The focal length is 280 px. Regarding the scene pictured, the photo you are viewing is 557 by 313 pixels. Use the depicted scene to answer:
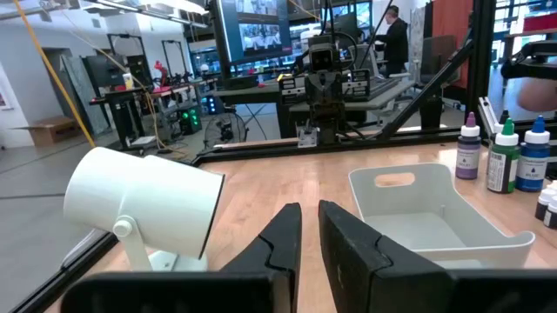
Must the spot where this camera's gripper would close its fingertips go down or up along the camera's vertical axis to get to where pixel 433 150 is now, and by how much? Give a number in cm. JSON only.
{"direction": "up", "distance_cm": 4.0}

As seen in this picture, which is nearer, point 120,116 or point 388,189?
point 388,189

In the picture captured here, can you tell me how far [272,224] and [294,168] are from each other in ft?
1.97

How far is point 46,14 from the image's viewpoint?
4100mm

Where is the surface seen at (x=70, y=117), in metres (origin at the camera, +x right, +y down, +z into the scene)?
(-3.621, -0.716, 4.792)

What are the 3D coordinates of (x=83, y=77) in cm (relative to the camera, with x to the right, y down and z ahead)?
(-267.2, -110.5, 377.0)

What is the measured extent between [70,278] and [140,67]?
4.12 metres

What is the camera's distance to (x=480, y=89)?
656 mm

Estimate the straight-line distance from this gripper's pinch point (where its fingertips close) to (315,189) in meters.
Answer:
0.46

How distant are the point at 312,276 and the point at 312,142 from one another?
487mm

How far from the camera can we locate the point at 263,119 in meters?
3.42

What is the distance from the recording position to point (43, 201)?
2706 mm

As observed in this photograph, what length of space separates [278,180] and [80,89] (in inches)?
168.89

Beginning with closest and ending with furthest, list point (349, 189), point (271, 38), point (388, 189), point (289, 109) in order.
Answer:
point (388, 189) < point (349, 189) < point (289, 109) < point (271, 38)

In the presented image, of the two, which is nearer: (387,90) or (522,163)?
(522,163)

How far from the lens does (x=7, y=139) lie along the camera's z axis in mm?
4482

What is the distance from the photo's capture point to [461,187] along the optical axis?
495 millimetres

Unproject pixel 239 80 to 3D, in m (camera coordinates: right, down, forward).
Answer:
(-0.186, -0.358, 1.274)

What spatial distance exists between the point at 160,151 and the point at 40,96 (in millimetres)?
2694

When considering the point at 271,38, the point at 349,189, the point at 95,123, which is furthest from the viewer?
the point at 95,123

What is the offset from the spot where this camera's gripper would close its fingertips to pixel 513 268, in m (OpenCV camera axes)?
(0.184, 0.072, 0.123)

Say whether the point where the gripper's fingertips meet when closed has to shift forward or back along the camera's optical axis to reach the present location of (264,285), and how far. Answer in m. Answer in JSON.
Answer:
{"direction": "back", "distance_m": 0.074}

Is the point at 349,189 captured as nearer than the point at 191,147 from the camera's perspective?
Yes

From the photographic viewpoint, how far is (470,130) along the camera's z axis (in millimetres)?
494

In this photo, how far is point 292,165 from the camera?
27.50 inches

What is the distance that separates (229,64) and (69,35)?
175.29 inches

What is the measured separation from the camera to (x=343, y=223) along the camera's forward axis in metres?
0.08
